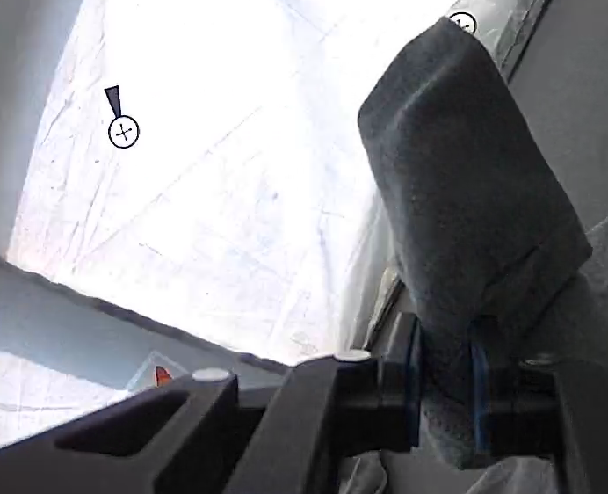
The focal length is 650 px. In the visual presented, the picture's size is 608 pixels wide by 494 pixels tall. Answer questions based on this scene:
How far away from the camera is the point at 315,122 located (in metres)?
0.541

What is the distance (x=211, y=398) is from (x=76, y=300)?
0.537 metres

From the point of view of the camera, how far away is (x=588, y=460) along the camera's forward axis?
0.213 ft

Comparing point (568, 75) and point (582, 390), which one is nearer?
point (582, 390)

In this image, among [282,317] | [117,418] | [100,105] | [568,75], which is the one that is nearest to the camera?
[117,418]

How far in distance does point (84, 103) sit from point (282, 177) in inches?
7.10

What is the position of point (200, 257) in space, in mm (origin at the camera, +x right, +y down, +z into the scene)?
(-92, 11, 579)

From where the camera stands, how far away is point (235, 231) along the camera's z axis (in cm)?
57.0

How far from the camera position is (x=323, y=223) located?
575 millimetres

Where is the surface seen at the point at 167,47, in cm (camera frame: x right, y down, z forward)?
(-11.4, -15.5, 50.1)

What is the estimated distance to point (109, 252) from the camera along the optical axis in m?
0.570

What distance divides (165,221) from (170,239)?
17mm

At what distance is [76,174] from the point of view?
53.9 cm

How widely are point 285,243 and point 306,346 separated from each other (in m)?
0.109

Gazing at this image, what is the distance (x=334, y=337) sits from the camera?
621 mm

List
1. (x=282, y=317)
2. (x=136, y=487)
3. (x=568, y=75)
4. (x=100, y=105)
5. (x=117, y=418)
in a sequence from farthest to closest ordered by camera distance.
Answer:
(x=282, y=317)
(x=100, y=105)
(x=568, y=75)
(x=117, y=418)
(x=136, y=487)

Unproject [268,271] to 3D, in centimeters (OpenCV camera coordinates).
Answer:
(-3.2, 2.2, 58.7)

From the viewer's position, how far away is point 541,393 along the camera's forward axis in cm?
9.4

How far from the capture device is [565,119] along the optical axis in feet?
1.316

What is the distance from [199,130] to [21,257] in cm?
21.0

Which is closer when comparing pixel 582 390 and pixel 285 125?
pixel 582 390

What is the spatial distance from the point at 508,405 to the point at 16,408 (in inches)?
25.96

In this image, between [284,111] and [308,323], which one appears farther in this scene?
[308,323]
